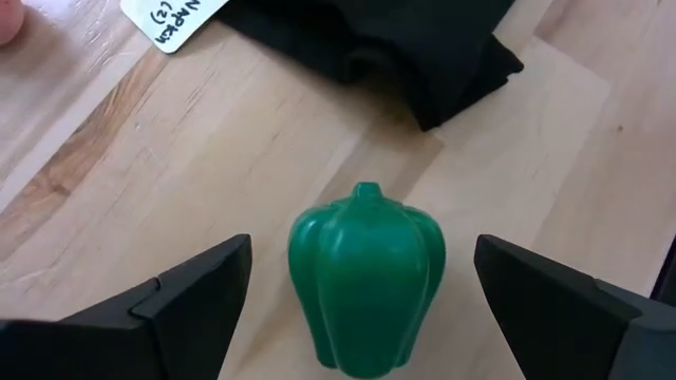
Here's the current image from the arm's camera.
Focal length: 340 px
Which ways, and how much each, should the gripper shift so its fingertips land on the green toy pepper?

0.003 m left, 0.011 m up, 0.018 m back

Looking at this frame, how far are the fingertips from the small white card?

0.126 m

